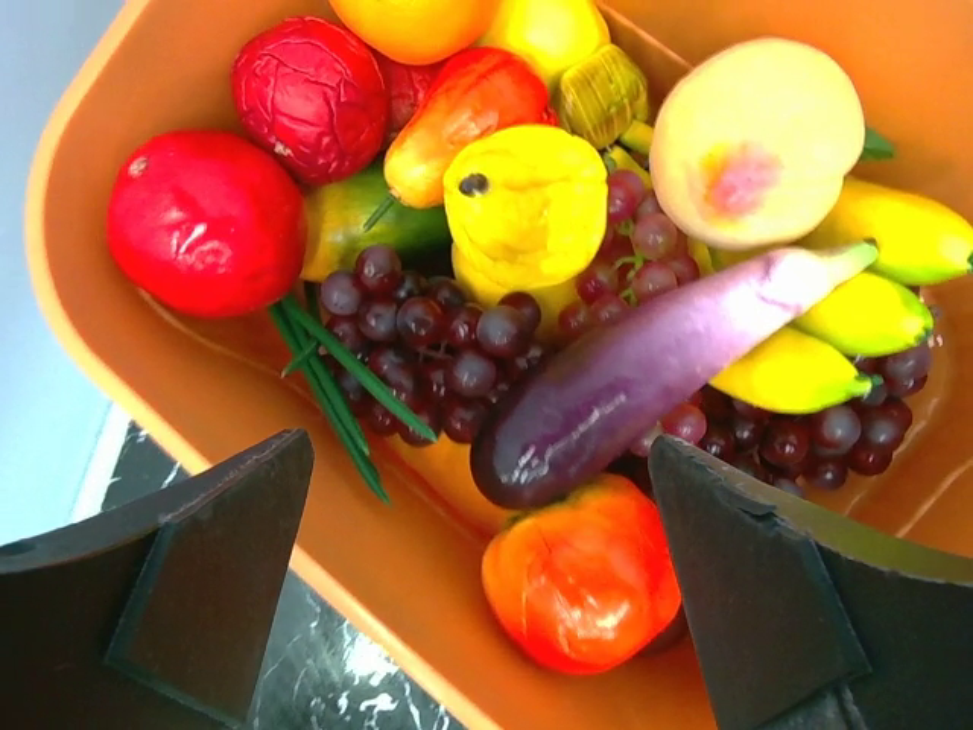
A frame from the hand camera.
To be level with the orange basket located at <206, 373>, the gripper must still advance 8.2 centimetres.
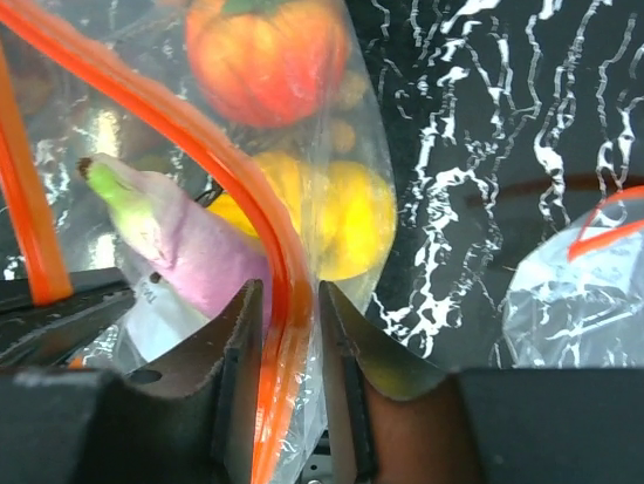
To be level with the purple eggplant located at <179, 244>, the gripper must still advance 1.9 centimetres.
